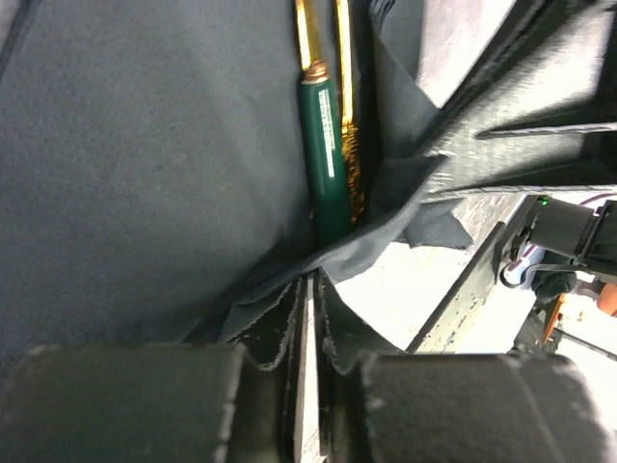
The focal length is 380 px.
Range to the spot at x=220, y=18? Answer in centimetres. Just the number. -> 9.6
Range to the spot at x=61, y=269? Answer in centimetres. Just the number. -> 8.8
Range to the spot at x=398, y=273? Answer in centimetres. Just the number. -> 24.0
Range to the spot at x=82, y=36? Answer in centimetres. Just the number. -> 7.6
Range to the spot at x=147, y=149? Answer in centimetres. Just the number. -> 9.4
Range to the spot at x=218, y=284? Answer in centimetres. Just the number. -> 12.7
